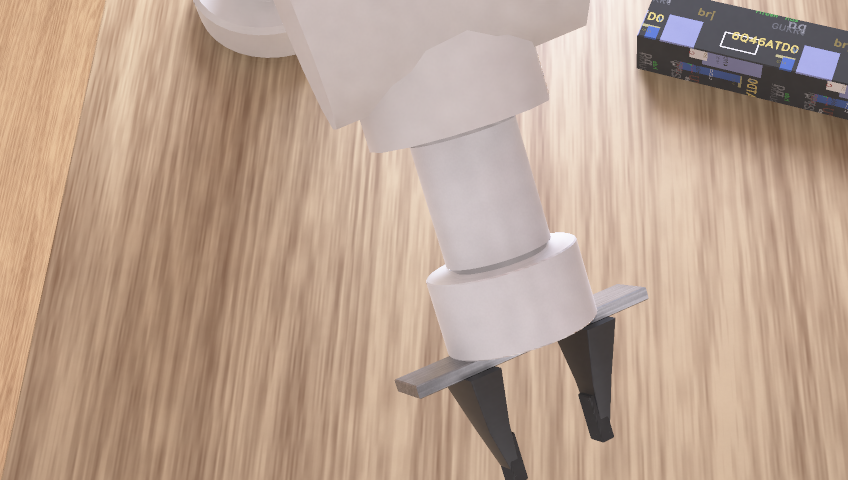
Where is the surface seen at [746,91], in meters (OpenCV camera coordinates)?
(0.227, -0.104, 0.934)

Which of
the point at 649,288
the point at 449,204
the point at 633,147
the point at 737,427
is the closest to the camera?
the point at 449,204

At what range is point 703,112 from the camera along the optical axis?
0.94m

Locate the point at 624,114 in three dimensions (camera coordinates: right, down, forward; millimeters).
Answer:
(143, -89, 944)

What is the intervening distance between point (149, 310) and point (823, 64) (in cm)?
48.8

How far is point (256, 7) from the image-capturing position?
0.99 m

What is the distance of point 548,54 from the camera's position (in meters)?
0.98

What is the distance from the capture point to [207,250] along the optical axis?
93.2 cm

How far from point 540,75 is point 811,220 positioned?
397mm

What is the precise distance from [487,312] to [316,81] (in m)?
0.12

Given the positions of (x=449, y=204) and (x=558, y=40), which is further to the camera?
(x=558, y=40)

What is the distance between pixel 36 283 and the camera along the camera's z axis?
6.582 ft

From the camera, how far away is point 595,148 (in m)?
0.93

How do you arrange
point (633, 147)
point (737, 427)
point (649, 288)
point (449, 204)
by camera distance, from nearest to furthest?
point (449, 204), point (737, 427), point (649, 288), point (633, 147)

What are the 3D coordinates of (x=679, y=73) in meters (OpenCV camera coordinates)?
(0.182, -0.119, 0.947)

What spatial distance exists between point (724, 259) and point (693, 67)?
14.7 centimetres

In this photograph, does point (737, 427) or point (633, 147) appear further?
point (633, 147)

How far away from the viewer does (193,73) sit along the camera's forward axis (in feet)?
3.33

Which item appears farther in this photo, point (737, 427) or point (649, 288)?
point (649, 288)

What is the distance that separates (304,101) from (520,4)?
18.96 inches

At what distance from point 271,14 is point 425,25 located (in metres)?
0.50

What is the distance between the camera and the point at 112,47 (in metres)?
1.04

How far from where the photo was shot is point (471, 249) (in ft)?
1.82
